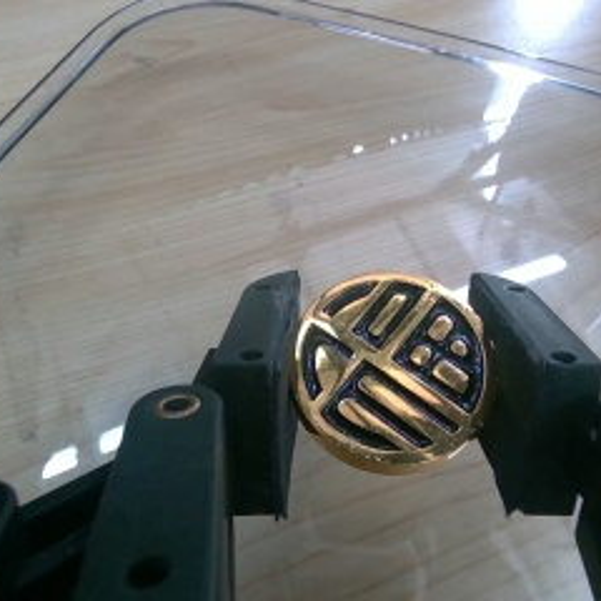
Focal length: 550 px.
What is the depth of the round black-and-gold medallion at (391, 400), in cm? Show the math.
True size ≈ 3.6 cm
Endpoints: (391, 274), (391, 472)
Size in pixels = 472 - 274 = 198 px
Depth = focal length × true size / size in pixels = 550 × 3.6 / 198 = 10.0 cm
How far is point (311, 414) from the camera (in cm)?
9.0
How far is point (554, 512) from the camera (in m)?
0.080
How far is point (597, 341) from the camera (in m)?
0.154
